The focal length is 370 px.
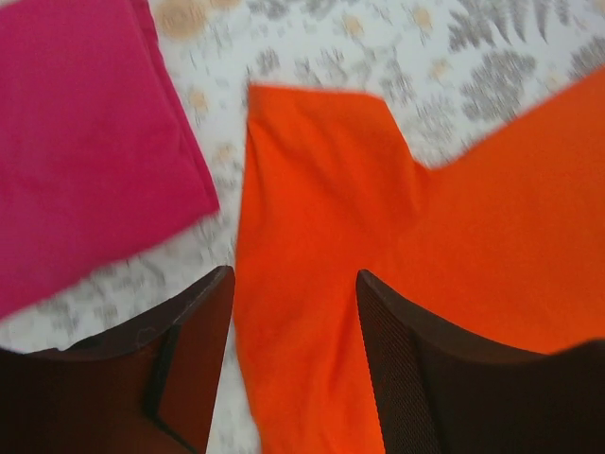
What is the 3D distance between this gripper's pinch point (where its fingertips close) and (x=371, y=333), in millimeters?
45

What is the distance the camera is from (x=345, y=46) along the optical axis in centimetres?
29.6

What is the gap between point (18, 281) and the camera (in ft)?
0.904

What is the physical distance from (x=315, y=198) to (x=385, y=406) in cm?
20.2

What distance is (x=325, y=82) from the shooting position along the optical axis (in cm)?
29.6

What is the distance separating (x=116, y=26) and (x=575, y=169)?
372mm

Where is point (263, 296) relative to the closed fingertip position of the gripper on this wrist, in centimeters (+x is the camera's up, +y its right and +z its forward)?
(-3.3, -2.3, 14.0)

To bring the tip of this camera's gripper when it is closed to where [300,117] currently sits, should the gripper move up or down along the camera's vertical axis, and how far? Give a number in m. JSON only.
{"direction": "up", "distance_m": 0.104}

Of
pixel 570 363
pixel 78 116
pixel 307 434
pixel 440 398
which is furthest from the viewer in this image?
pixel 307 434

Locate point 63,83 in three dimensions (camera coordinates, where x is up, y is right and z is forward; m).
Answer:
(0.105, -0.165, 0.262)

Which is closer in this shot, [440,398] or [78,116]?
[440,398]

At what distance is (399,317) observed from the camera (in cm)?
9.2

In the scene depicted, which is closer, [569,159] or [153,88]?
[153,88]

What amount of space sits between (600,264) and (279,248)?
268 mm

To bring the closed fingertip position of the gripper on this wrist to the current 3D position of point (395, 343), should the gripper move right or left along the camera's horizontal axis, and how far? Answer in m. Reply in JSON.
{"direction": "right", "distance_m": 0.025}

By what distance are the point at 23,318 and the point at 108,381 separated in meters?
0.305

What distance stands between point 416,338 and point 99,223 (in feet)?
0.842

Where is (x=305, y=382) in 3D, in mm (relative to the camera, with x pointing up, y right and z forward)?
(-121, 9, 295)

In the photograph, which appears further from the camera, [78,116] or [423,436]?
[78,116]

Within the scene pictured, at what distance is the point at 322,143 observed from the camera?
0.928ft

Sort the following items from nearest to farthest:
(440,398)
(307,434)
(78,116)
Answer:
(440,398) < (78,116) < (307,434)

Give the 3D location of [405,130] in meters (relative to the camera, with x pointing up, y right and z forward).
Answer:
(0.081, 0.089, 0.300)

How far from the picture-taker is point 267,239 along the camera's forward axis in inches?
11.41

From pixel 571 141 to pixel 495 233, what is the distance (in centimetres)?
10.1

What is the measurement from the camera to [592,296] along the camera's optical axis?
305 millimetres

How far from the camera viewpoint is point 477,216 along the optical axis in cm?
29.5

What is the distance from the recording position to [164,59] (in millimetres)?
288
